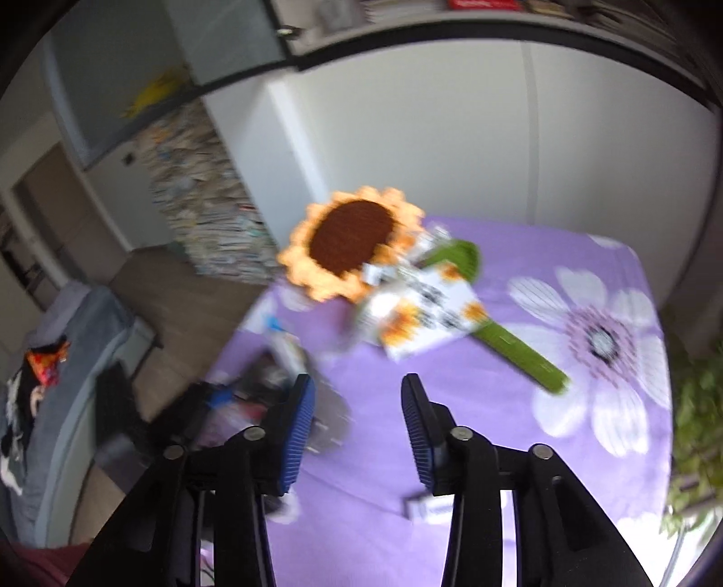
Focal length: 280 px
The scene depth at the sunflower card at (440, 308) is 28.5 centimetres.
From the image, the width of the sunflower card at (440, 308) is estimated at 11.1 centimetres.
